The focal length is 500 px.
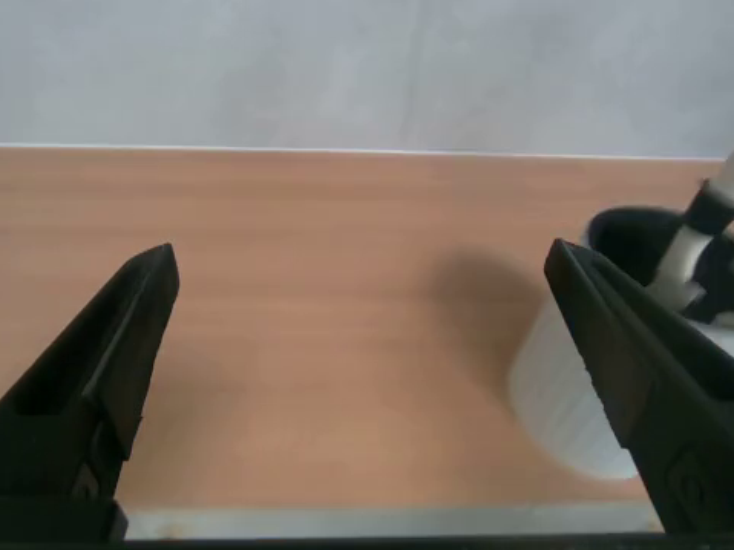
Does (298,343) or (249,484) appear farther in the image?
(298,343)

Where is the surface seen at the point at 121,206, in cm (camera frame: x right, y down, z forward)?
(-35.4, -10.0, 68.7)

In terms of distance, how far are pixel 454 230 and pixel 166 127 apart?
1.628 ft

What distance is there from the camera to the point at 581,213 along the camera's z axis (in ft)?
2.655

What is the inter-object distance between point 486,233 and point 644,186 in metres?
0.367

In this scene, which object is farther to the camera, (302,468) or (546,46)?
(546,46)

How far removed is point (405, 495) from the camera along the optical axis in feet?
1.427

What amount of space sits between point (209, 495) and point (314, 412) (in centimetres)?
12.3

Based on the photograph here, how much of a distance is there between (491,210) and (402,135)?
0.696 ft

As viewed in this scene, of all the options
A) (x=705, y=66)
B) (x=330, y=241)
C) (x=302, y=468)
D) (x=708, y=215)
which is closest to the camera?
(x=708, y=215)

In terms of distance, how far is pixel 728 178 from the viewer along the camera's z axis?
1.128ft

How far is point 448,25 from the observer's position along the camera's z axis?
74.8cm

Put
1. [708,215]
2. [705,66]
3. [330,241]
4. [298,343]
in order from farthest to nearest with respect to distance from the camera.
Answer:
1. [705,66]
2. [330,241]
3. [298,343]
4. [708,215]

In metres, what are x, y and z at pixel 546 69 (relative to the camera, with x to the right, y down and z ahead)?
(0.287, -0.331, 0.815)

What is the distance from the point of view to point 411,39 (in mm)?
754

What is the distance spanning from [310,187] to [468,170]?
11.07 inches

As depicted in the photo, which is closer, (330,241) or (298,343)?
(298,343)

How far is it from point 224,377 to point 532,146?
0.695m

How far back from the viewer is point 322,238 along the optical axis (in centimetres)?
68.3

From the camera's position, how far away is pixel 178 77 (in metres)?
0.742

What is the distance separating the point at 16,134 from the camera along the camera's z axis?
0.765 m

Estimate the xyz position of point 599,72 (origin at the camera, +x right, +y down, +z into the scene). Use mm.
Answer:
(379, -331, 832)

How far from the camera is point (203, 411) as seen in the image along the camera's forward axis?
0.467 metres
